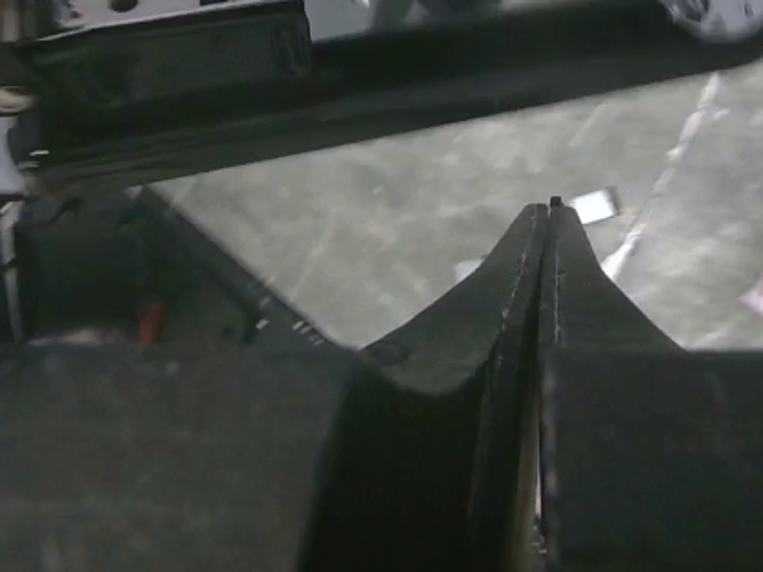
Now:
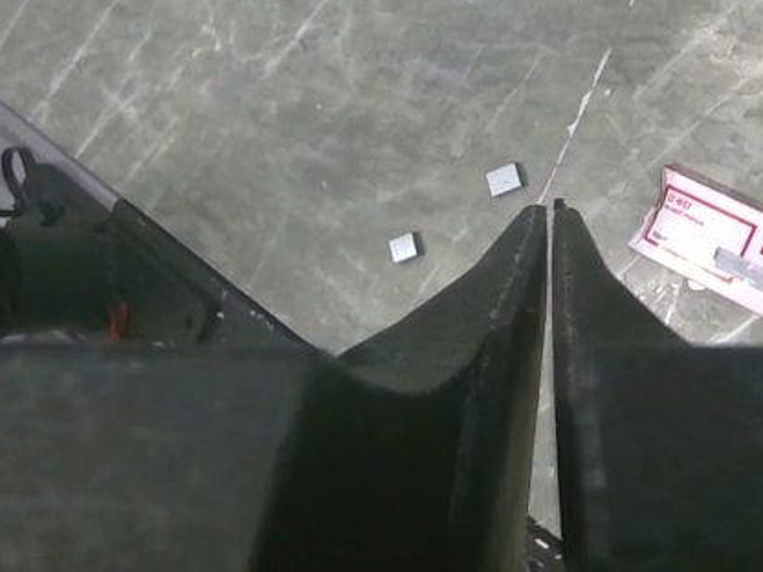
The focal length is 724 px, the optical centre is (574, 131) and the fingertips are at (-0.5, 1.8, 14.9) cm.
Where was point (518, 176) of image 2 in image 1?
[610, 204]
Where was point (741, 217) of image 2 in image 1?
out of view
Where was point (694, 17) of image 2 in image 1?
out of view
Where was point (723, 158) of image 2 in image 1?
out of view
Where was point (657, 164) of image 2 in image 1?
out of view
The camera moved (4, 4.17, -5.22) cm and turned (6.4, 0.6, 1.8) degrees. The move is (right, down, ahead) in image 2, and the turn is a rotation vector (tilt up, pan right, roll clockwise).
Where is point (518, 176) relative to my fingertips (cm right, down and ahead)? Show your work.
Same point in image 1: (610, 204)
Lens distortion: small
Corrected for the turn = (610, 204) rotated by (-6.4, -0.6, -1.8) degrees = (607, 286)
Shift in y = 286 − 176 = 110 px
Pixels from centre = 286 − 131 = 155 px
Depth = (focal length × move down − pixels from centre × move ahead) / shift = (724 × 4.17 − 155 × (-5.22)) / 110 = (3019.08 − (-809.1)) / 110 = 3828.18 / 110 = 34.8 cm
Right of the camera = (x − centre x) × depth / focal length = (518 − 574) × 34.8 / 724 = -2.7 cm
Down from the camera = (y − centre y) × depth / focal length = (176 − 131) × 34.8 / 724 = 2.2 cm
From the fingertips = (right, down, depth) − fingertips = (-2.7, 2.2, 34.8) − (-0.5, 1.8, 14.9) = (-2.2, 0.4, 19.9) cm
If I closed now, would that point be between the fingertips? no
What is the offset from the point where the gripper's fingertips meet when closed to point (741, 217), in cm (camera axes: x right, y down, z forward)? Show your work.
Same point in image 1: out of view, so can't triangulate
Estimated depth ≈ 29.9 cm
Right of the camera = (x − centre x) × depth / focal length = (741 − 574) × 29.9 / 724 = 6.9 cm
Down from the camera = (y − centre y) × depth / focal length = (217 − 131) × 29.9 / 724 = 3.6 cm
From the fingertips = (right, down, depth) − fingertips = (6.9, 3.6, 29.9) − (-0.5, 1.8, 14.9) = (7.4, 1.8, 15.0) cm
If I closed now, would that point be between the fingertips? no
